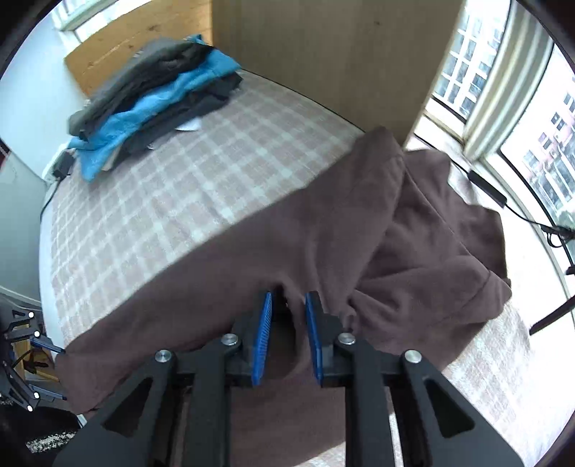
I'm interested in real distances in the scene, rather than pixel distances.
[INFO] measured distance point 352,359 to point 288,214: 13.7 centimetres
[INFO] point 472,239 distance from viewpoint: 19.2 centimetres
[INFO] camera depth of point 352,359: 6.7 centimetres
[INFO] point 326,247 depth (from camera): 16.6 centimetres
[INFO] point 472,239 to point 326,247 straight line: 18.7 centimetres
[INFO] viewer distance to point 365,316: 16.4 centimetres
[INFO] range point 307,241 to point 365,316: 7.7 centimetres
